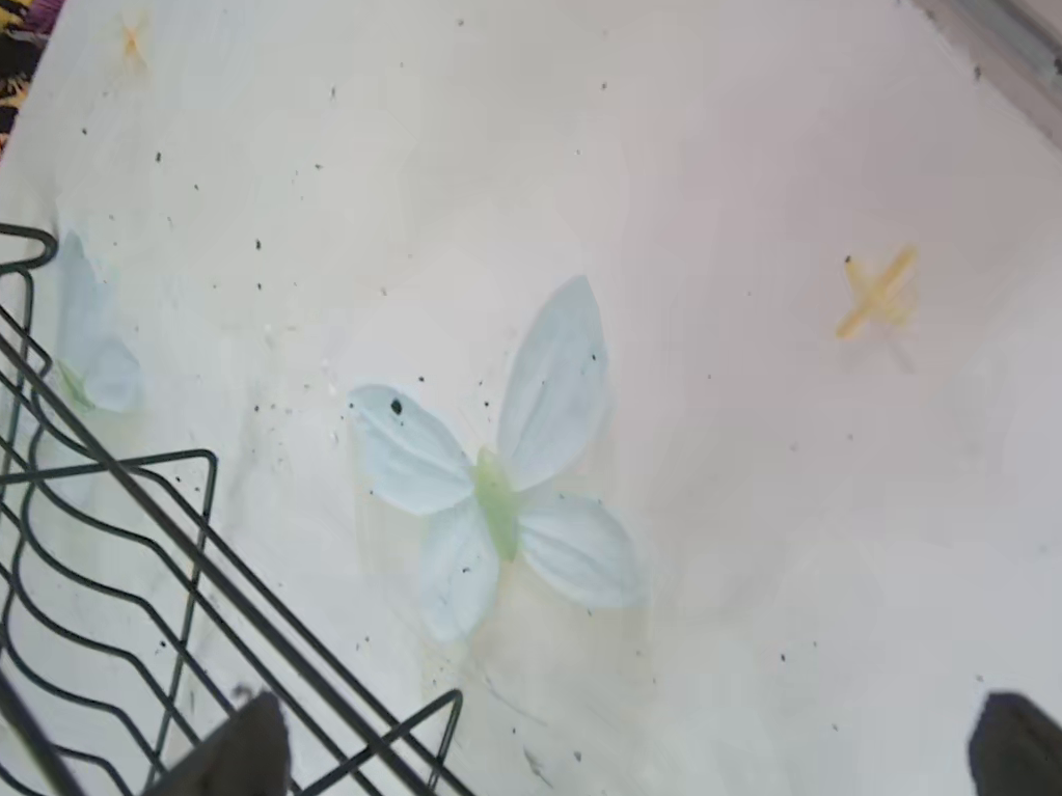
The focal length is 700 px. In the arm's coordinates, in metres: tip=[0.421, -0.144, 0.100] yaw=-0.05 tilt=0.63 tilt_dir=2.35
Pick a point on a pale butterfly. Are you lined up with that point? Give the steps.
Pale butterfly: at (497, 514)
Going straight down, the gripper lands at: (794, 539)
Gap right in the image ~ -0.090 m
Gap up in the image ~ -0.005 m (as if seen from straight overhead; perspective puts the point's pixel above the landing spot)
Image right, in the arm's axes = (cos(yaw), sin(yaw)) = (cos(-0.05), sin(-0.05)) = (0.999, -0.050)
Image up, in the arm's axes = (-sin(yaw), cos(yaw)) = (0.050, 0.999)
Move = gap right * image right + gap up * image up = -0.090 * (0.999, -0.050) + (-0.005) * (0.050, 0.999) = (-0.090, 0.000) m
New position = tip + move = (0.421, -0.144) + (-0.090, 0.000) = (0.331, -0.144) m
Length of the move = sqrt((-0.090)**2 + 0.000**2) = 0.090 m
Lined up (within 0.02 m)? 0.090 >= 0.02, so no
